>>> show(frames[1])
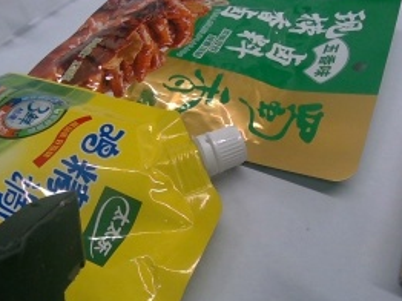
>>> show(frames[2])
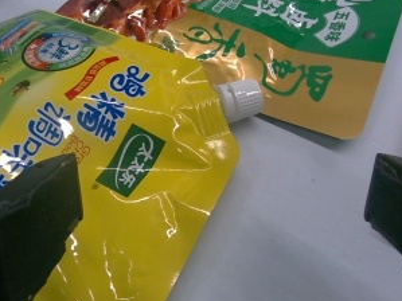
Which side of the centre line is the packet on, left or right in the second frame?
Left.
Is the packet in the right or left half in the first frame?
Right.
